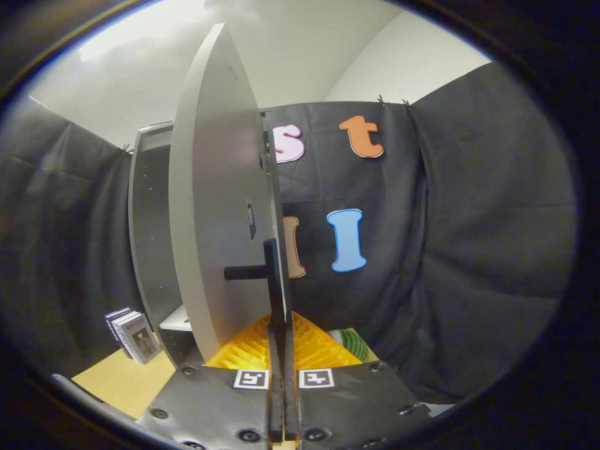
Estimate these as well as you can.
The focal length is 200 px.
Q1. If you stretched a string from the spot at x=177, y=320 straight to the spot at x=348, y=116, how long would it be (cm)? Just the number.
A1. 114.6

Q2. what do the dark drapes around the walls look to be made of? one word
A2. Fabric

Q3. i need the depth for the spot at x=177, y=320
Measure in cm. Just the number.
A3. 42.6

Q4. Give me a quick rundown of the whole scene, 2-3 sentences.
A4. A gripper with orange ribbed fingers and two black-and-white square markers is right up against the open door of a grey cabinet. Books stand on a light wood-coloured surface at the lower left. Black drapes cover the walls behind, with colourful cut-out letters on the back one, and the whole view is a round fisheye image.

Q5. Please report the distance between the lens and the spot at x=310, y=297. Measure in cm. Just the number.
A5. 89.2

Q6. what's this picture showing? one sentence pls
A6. A fisheye view from a gripper with orange fingers at the open door of a grey cabinet, with black drapes and colourful letters behind it.

